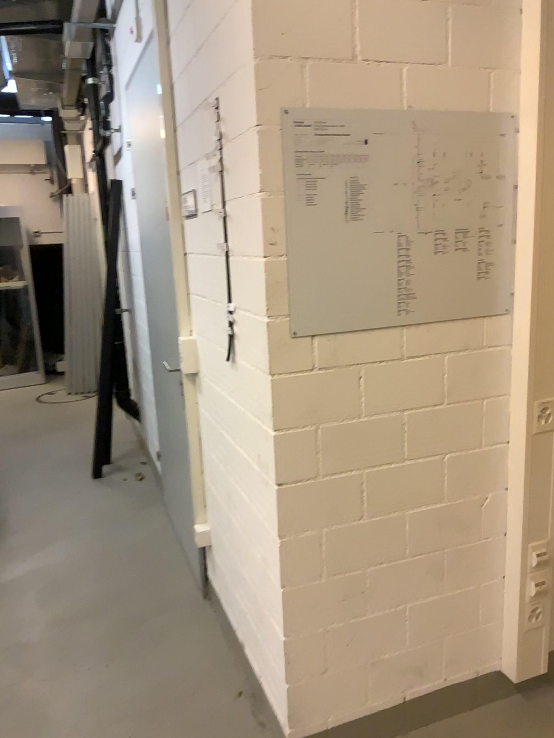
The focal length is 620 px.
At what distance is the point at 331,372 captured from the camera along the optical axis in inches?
62.9

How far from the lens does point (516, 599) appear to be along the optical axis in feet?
6.18

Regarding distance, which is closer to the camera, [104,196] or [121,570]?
[121,570]

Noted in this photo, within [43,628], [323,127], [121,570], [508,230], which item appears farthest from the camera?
[121,570]

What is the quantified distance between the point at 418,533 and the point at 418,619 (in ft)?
0.92

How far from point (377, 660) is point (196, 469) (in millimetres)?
1011

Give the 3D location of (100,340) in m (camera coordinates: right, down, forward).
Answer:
(-1.17, -0.14, 4.11)

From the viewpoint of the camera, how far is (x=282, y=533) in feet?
5.31

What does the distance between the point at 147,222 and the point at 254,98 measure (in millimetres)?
1589

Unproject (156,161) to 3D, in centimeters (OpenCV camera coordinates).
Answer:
(-52, -86, 266)

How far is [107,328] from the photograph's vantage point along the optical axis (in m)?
4.02

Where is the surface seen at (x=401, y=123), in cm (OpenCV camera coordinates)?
(31, -59, 154)

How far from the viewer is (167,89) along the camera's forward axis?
82.4 inches

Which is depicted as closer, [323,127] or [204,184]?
[323,127]

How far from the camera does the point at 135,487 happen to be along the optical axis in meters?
3.99

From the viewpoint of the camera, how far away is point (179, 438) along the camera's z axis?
103 inches

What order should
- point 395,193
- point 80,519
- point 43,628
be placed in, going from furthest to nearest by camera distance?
1. point 80,519
2. point 43,628
3. point 395,193

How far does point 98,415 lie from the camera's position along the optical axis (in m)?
4.18

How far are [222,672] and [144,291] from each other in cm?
183

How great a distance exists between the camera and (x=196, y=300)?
2154 millimetres

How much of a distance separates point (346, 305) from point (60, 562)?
225 centimetres

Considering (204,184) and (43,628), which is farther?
(43,628)

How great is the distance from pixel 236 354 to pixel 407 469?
58 centimetres
